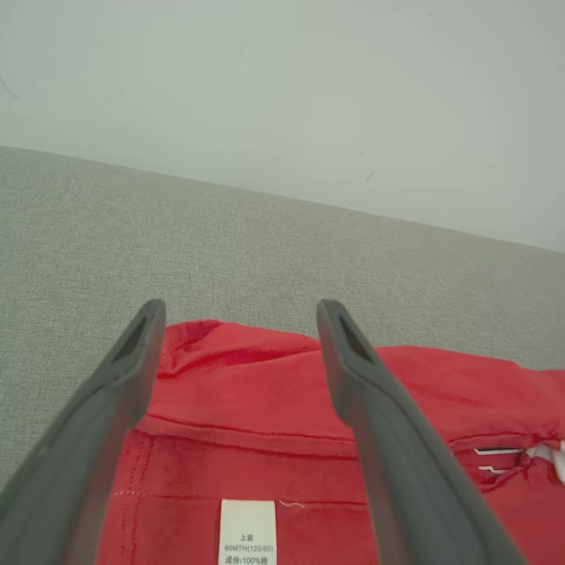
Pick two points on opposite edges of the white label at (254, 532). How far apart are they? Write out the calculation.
Real span ≈ 2.4 cm
Opposite edges: (220, 532), (275, 532)
Span in the image = 275 - 220 = 55 px
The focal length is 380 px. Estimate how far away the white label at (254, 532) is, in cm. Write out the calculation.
Depth = focal length * real span / span in the image = 380 * 2.4 / 55 = 16.6 cm
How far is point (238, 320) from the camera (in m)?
0.271
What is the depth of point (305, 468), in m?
0.189
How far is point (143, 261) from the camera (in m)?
0.298
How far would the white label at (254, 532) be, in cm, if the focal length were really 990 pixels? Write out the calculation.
Depth = focal length * real span / span in the image = 990 * 2.4 / 55 = 43.2 cm
